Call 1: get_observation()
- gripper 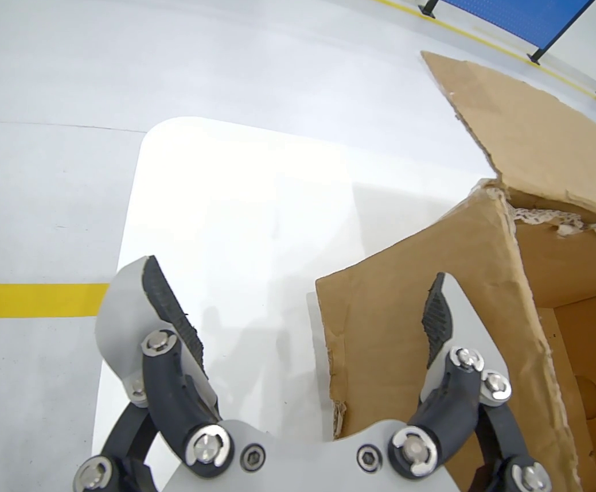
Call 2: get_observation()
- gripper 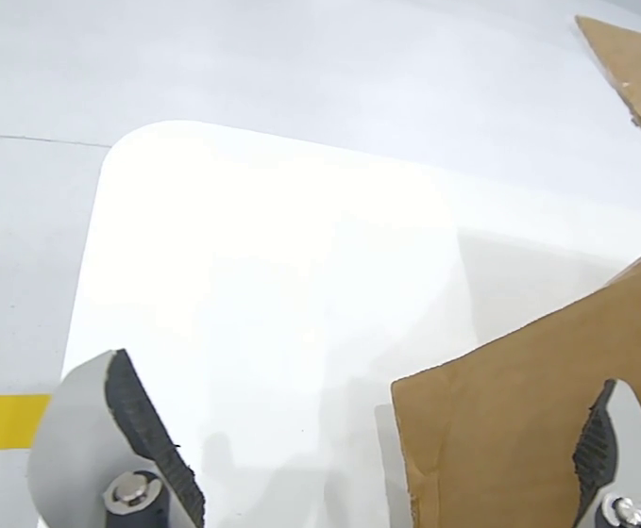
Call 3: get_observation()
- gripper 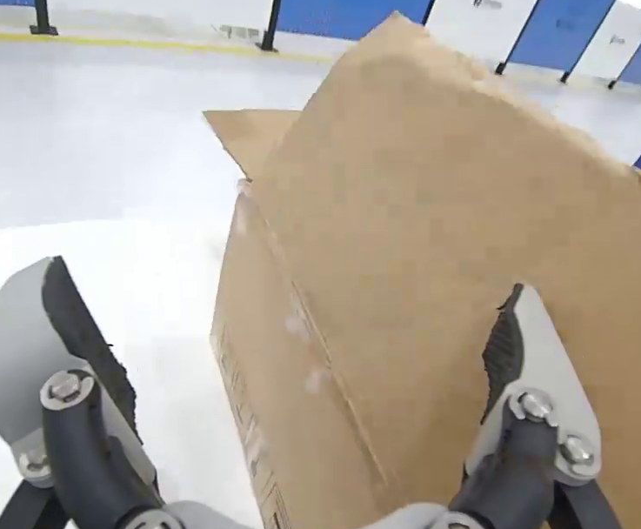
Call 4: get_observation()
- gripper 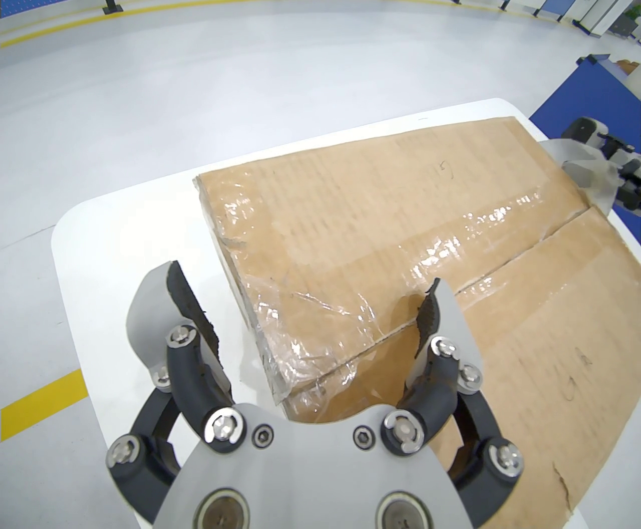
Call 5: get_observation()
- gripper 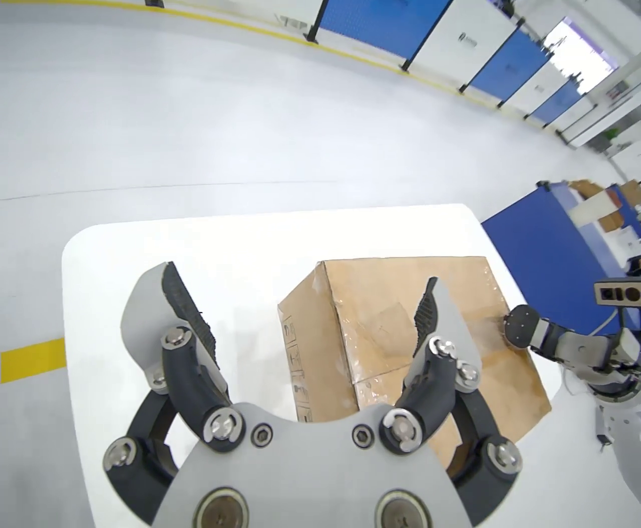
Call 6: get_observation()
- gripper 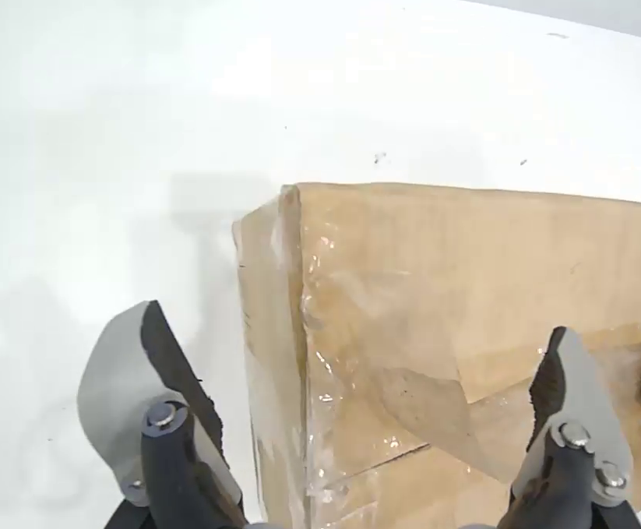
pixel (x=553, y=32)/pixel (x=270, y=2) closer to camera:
pixel (x=270, y=2)
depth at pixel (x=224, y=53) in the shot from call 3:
272.7 centimeters
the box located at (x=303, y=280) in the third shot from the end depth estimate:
11.6 centimeters
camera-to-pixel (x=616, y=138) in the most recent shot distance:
44.1 centimeters
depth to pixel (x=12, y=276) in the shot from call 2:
95.2 centimeters
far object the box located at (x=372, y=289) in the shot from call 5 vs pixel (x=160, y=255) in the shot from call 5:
pixel (x=160, y=255) in the shot from call 5
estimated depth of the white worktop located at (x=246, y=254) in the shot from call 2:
26.8 centimeters
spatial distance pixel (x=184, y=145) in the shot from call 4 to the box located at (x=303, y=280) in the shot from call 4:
137.2 centimeters
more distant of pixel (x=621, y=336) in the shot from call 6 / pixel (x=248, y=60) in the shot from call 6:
pixel (x=248, y=60) in the shot from call 6
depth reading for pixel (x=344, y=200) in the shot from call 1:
30.1 centimeters
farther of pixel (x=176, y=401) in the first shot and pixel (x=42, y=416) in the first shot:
pixel (x=42, y=416) in the first shot
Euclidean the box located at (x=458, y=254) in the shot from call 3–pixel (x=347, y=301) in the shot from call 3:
5.0 centimeters
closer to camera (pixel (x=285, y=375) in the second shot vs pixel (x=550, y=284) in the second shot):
pixel (x=285, y=375) in the second shot
